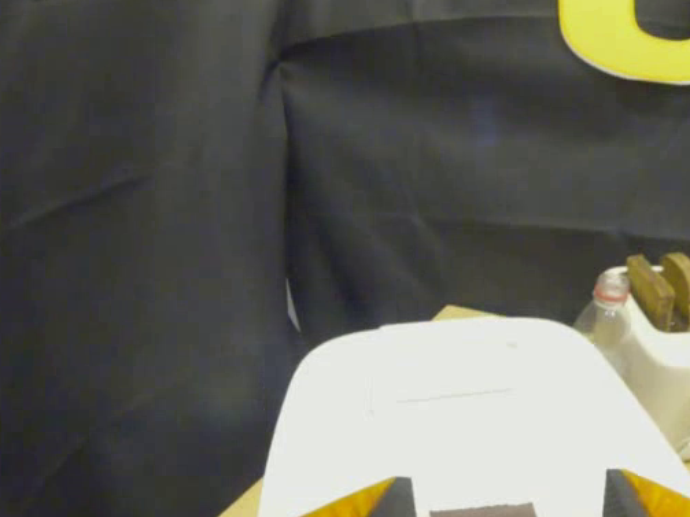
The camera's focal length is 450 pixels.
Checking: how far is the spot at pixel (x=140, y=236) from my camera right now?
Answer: I'd estimate 68.4 centimeters.
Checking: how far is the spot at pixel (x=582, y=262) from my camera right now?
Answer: I'd estimate 63.6 centimeters.
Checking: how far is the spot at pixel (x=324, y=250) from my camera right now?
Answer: I'd estimate 95.1 centimeters.
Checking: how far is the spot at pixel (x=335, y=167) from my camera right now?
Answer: I'd estimate 85.8 centimeters.
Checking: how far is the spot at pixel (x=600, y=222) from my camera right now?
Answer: I'd estimate 59.9 centimeters.
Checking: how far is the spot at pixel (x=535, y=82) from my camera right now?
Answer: I'd estimate 58.9 centimeters.
